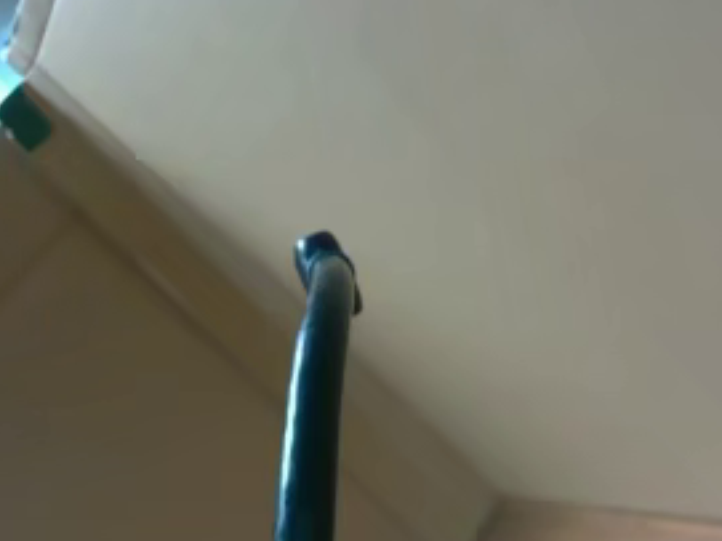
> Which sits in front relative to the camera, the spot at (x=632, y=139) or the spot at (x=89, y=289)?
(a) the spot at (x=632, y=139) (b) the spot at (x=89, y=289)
a
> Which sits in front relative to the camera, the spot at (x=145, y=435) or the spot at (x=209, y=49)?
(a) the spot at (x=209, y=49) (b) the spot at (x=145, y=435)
a
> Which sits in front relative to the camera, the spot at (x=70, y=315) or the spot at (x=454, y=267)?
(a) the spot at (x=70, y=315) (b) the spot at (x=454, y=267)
b
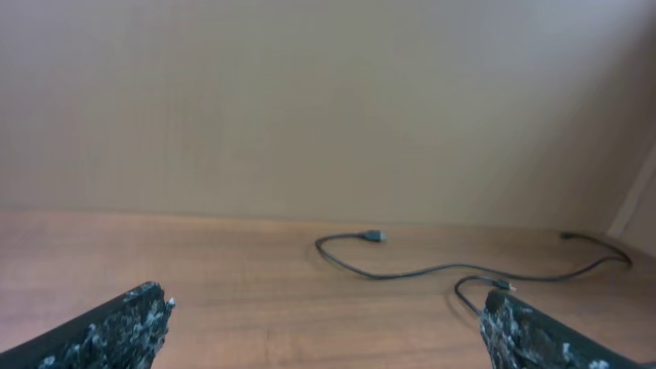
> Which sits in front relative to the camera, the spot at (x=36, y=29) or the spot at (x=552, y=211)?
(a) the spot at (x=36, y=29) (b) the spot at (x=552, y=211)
a
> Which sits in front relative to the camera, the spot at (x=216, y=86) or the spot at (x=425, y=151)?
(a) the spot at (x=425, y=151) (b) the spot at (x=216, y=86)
b
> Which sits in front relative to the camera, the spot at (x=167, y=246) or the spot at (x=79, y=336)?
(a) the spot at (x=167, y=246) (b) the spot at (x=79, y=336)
b
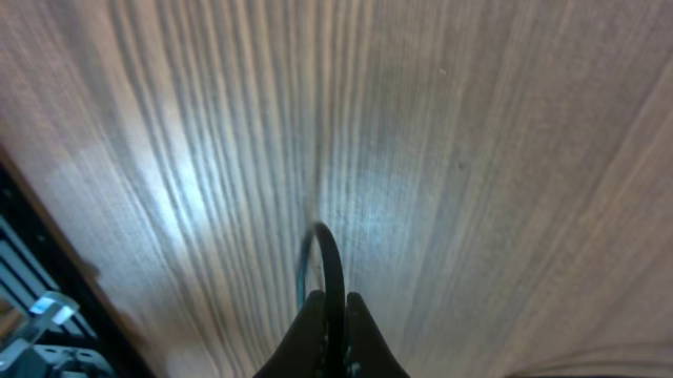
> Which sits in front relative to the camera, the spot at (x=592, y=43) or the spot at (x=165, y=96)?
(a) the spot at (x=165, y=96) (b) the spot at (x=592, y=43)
b
